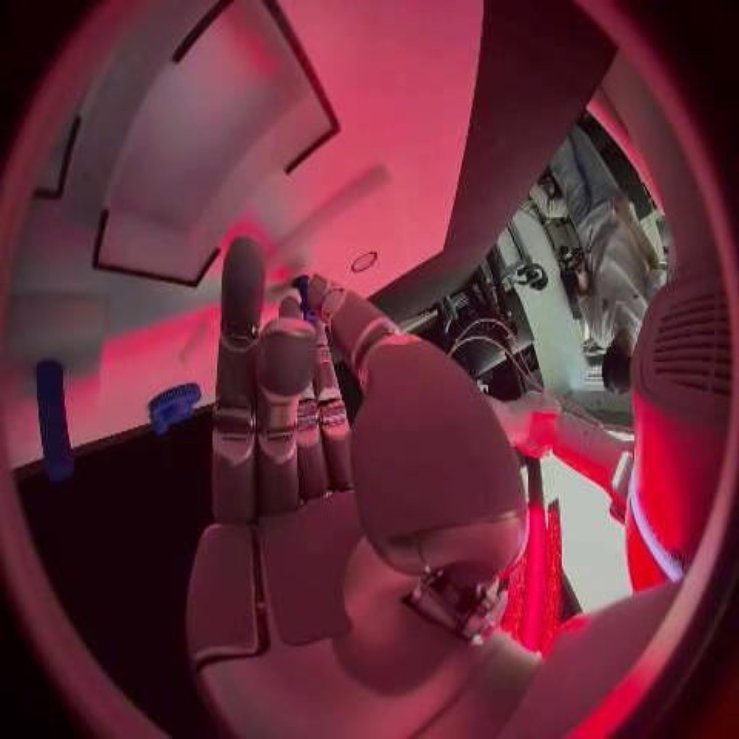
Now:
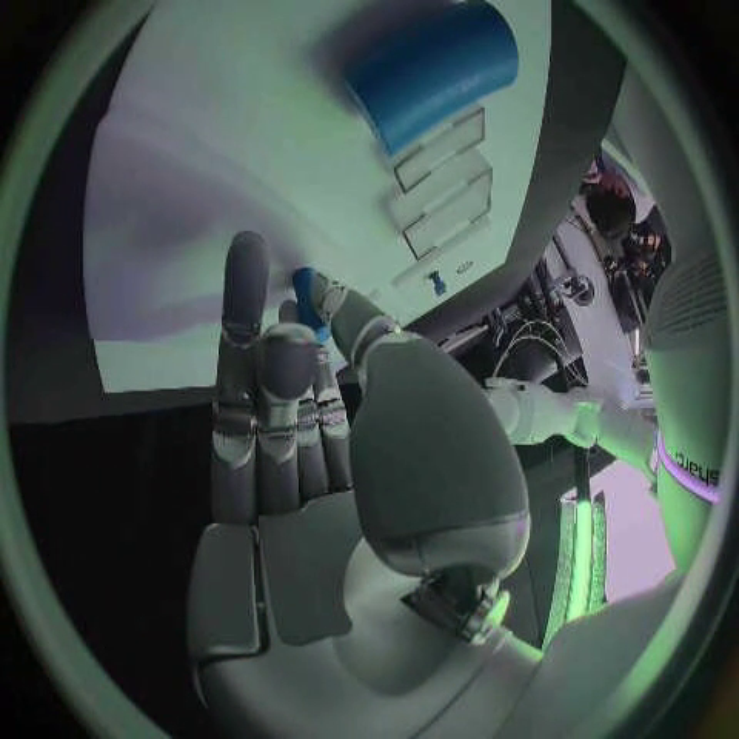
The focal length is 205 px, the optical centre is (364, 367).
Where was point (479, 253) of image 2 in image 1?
[391, 238]
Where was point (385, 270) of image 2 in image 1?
[196, 296]
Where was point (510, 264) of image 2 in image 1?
[452, 251]
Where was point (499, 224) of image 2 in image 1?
[420, 186]
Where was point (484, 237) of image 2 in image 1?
[392, 211]
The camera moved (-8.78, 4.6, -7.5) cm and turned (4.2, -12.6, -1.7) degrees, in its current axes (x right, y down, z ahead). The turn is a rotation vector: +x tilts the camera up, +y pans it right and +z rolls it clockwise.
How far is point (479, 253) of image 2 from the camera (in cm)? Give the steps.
In image 1: (391, 238)
Lens distortion: too large to triangulate
Depth ~ 21.8 cm
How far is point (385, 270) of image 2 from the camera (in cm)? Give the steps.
In image 1: (196, 296)
Lens distortion: too large to triangulate
Depth ~ 18.1 cm
